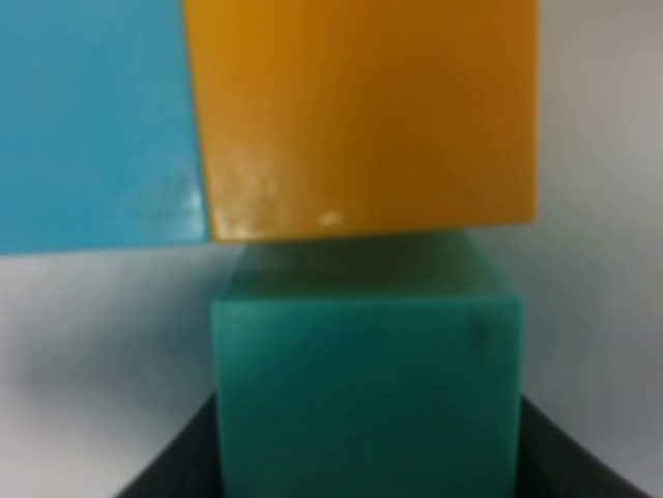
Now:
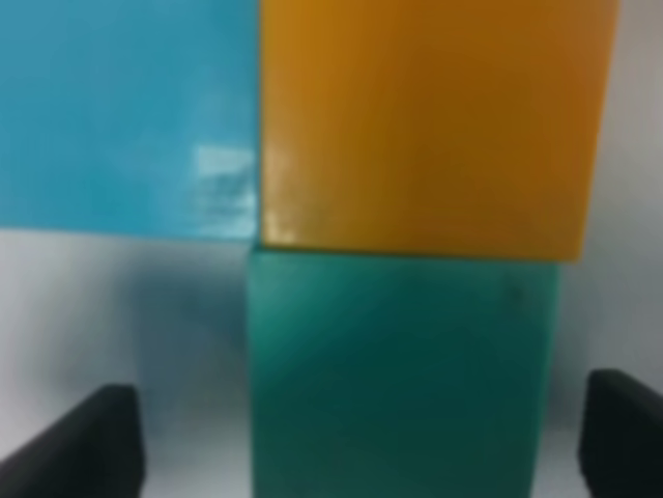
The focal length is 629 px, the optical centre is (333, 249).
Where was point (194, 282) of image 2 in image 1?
[162, 292]
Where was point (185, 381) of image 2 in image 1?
[168, 394]
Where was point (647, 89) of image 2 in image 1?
[600, 32]
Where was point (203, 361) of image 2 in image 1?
[183, 371]
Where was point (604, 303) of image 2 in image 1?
[585, 260]
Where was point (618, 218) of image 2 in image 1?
[588, 170]
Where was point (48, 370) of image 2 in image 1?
[27, 400]
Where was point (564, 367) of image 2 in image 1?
[553, 331]
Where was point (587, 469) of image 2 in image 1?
on the gripper
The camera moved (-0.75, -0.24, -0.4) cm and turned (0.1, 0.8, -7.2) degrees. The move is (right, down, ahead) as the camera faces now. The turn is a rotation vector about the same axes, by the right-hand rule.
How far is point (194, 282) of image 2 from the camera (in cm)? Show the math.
Same point in image 1: (162, 292)
Lens distortion: small
Without the rotation = (162, 292) rotated by (-0.1, -0.8, 7.2) degrees = (148, 271)
Disparity in x = 148 − 194 = -46 px
Pixels from centre = 148 − 333 = -185 px
Depth = (focal length × move right − pixels from centre × move ahead) ÷ disparity = (629 × (-0.75) − (-185) × (-0.4)) ÷ (-46) = (-471.75 − 74) ÷ (-46) = -545.75 ÷ (-46) = 11.9 cm
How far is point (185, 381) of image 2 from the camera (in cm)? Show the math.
Same point in image 1: (168, 394)
Lens distortion: small
Without the rotation = (168, 394) rotated by (-0.1, -0.8, 7.2) degrees = (141, 373)
Disparity in x = 141 − 185 = -44 px
Pixels from centre = 141 − 333 = -192 px
Depth = (focal length × move right − pixels from centre × move ahead) ÷ disparity = (629 × (-0.75) − (-192) × (-0.4)) ÷ (-44) = (-471.75 − 76.8) ÷ (-44) = -548.55 ÷ (-44) = 12.5 cm
